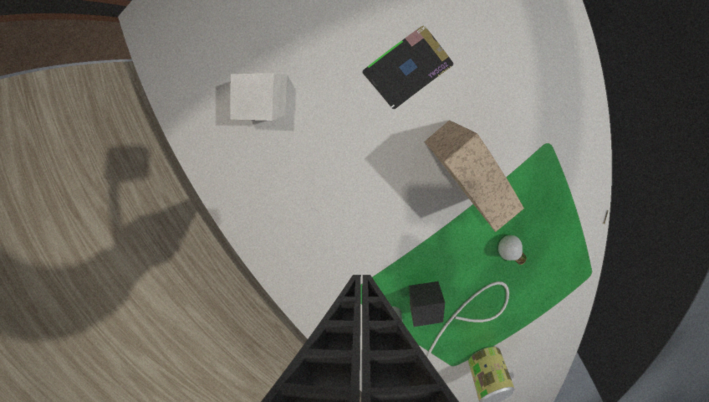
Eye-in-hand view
[request] Check which of the card at (408, 67) and the can at (491, 375) is farther from the camera.
[A] the card [B] the can
[reply] [B]
[request] How far away from the viewer does the bulb at (512, 249) sit?
[A] 30 centimeters [B] 59 centimeters
[reply] [A]
[request] Tell me how far into the scene the block at (257, 96) sits, measured from the camera.
[A] 12 centimeters [B] 23 centimeters [C] 43 centimeters
[reply] [B]
[request] Say which is nearer to the lens: the spot at (238, 13) or the spot at (441, 300).
[A] the spot at (441, 300) [B] the spot at (238, 13)
[reply] [B]
[request] Seen from the camera, which is farther off, the spot at (184, 128) or the box at (476, 172)?
[A] the spot at (184, 128) [B] the box at (476, 172)
[reply] [A]
